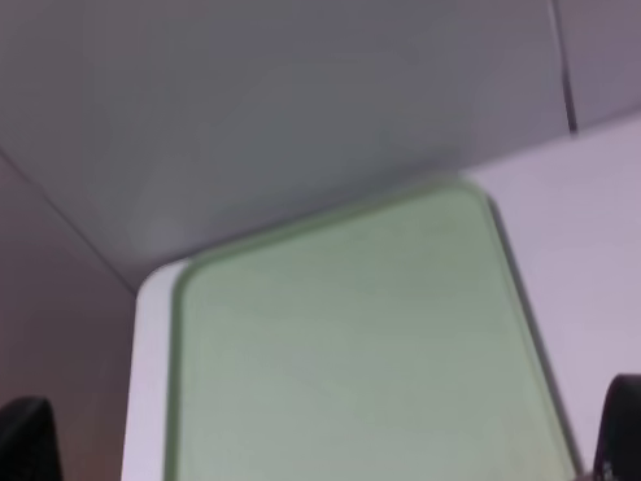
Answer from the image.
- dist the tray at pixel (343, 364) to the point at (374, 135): 16.9cm.
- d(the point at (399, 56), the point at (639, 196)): 18.6cm.
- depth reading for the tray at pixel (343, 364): 54.6cm.
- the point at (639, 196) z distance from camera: 54.0cm.
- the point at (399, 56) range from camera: 52.7cm.
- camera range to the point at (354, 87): 54.4cm.
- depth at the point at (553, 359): 49.7cm.
